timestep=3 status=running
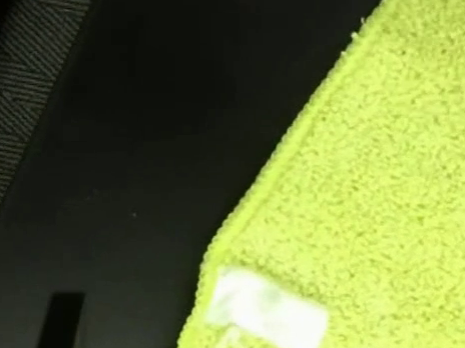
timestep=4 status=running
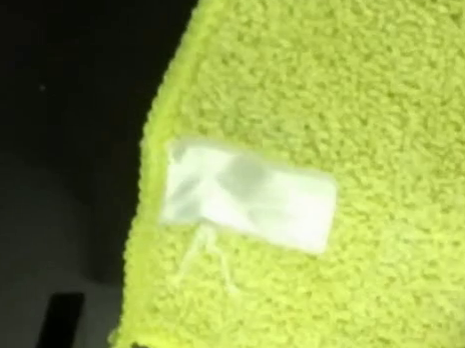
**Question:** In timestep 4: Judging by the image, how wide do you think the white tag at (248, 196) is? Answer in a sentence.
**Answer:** The real width of the white tag at (248, 196) is roughly 1.9 centimeters.

